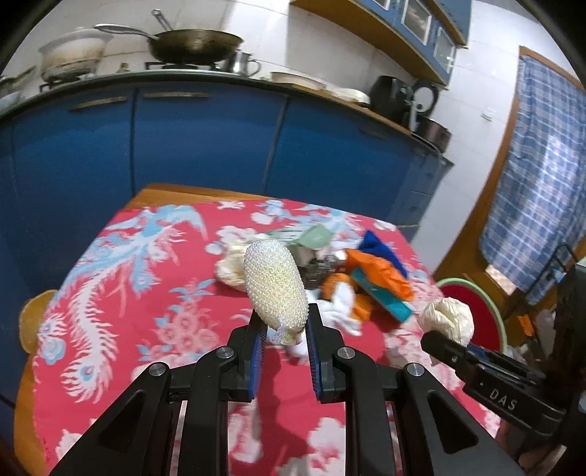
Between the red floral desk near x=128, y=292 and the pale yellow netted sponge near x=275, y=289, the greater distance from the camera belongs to the red floral desk.
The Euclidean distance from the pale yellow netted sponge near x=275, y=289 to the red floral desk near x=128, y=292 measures 201 mm.
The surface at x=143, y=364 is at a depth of 149 mm.
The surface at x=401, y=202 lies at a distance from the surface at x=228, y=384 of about 1259 mm.
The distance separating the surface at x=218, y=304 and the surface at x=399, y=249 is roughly 359 mm.
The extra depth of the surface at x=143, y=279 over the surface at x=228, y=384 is 156 mm.
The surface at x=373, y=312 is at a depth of 265 mm.
